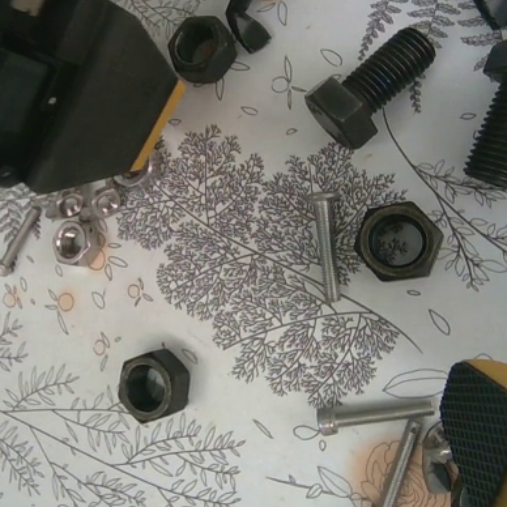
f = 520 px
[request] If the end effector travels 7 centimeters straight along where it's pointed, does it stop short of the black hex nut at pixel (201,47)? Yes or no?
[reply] Yes.
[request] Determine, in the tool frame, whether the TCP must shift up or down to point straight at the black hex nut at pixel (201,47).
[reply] Up.
